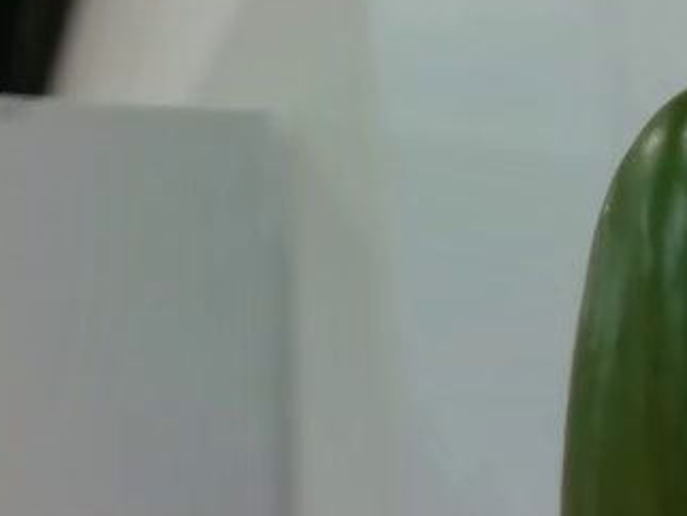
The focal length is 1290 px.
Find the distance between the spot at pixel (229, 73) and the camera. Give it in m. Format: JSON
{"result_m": 1.70}
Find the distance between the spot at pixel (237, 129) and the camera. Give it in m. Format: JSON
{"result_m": 1.45}
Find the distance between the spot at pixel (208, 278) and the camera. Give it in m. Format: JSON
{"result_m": 1.41}
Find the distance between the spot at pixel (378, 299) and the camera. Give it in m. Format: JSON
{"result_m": 1.17}
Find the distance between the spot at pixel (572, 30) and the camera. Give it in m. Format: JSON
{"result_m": 0.85}
